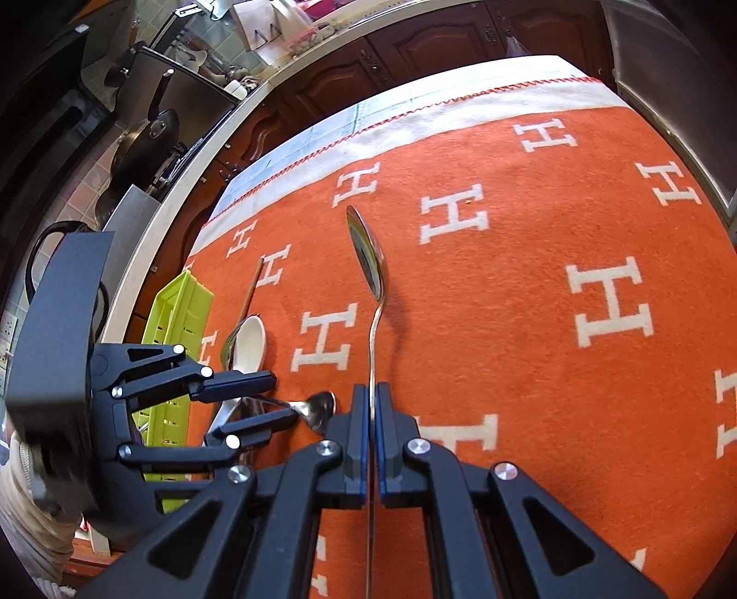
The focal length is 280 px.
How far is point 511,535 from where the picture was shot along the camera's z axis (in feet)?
0.147

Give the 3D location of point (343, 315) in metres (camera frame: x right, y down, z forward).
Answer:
(-0.017, -0.002, 0.185)

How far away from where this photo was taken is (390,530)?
0.114m

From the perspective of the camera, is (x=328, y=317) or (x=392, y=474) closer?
(x=392, y=474)

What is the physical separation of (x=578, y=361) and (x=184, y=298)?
0.344 metres

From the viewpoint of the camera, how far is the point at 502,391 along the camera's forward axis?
11.8cm

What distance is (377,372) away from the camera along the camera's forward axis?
6.15 inches

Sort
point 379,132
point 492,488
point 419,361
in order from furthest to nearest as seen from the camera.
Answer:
point 379,132 → point 419,361 → point 492,488

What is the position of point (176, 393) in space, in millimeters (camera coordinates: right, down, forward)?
(-118, 46, 139)

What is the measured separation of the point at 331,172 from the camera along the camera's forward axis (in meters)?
0.275

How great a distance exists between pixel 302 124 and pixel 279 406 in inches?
39.13

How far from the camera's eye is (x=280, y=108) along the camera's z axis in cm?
70.9

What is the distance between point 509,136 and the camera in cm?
17.4

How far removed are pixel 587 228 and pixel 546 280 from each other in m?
0.047

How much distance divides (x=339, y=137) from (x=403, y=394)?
33.6 cm

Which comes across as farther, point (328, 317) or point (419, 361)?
point (328, 317)

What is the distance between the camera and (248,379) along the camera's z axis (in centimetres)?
16.8

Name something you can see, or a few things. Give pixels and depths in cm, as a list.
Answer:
- large metal spoon [366, 249]: 14.3 cm
